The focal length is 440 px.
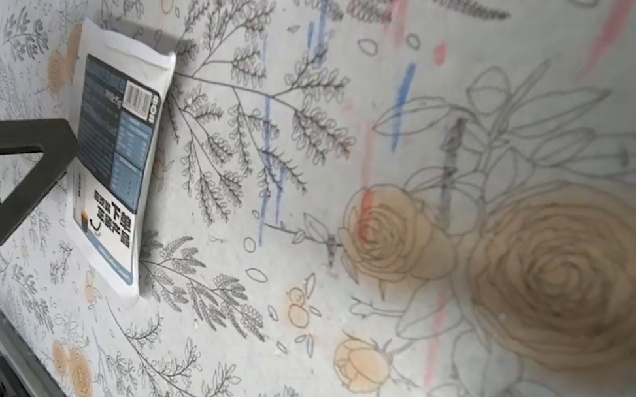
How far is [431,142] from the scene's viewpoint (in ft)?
0.424

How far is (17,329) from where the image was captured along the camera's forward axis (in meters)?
0.364

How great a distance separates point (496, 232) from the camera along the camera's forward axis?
0.395ft

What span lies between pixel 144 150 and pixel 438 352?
14.2 cm

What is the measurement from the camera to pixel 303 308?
0.155m

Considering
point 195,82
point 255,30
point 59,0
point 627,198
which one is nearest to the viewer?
point 627,198

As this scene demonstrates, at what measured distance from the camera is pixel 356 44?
142mm

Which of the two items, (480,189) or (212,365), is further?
(212,365)

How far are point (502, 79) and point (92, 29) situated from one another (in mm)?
221

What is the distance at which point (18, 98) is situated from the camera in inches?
12.97

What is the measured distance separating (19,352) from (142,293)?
0.906ft

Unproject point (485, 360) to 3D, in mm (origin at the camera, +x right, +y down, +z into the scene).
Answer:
(40, 39, 121)

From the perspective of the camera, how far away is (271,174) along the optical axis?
0.535ft

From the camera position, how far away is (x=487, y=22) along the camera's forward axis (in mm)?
122

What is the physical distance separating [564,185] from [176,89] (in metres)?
0.148

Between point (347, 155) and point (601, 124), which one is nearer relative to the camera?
point (601, 124)

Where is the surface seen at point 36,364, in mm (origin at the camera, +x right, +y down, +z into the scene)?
(-256, 142, 343)

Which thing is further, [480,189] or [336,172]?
[336,172]

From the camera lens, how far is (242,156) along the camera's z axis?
0.562 ft

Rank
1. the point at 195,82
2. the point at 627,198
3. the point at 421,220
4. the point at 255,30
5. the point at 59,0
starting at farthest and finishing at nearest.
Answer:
the point at 59,0
the point at 195,82
the point at 255,30
the point at 421,220
the point at 627,198

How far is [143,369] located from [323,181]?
152mm

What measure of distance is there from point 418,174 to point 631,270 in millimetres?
47

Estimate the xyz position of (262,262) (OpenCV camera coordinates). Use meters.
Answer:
(-0.022, 0.023, 0.167)
